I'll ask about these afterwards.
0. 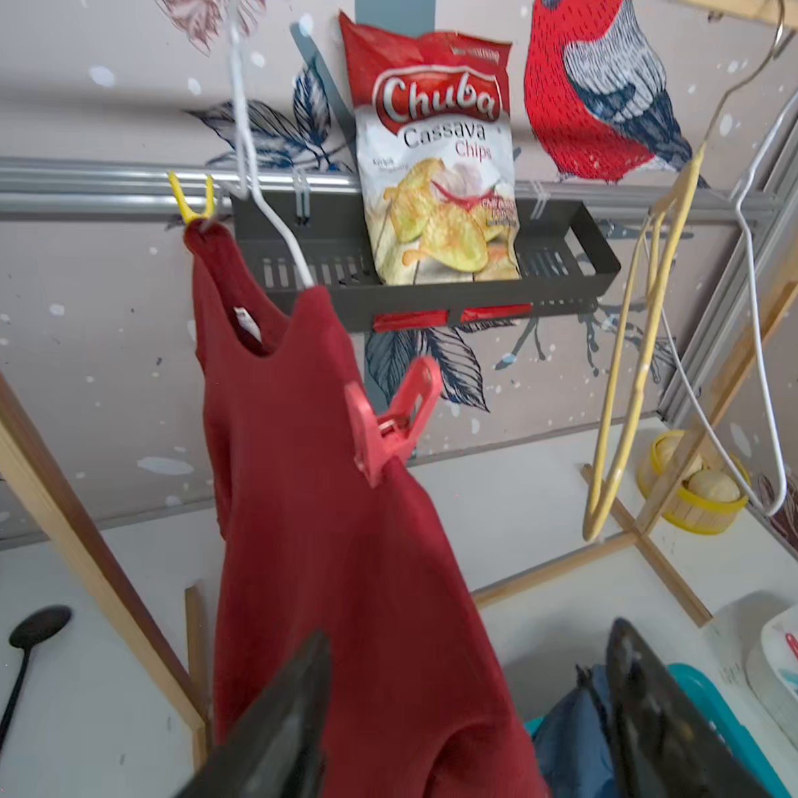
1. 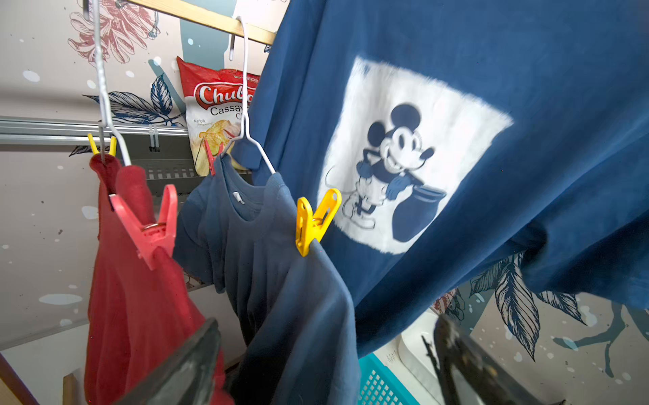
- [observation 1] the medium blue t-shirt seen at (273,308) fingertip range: 13.3 centimeters
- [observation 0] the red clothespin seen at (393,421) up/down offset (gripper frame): Up by 1.6 centimeters
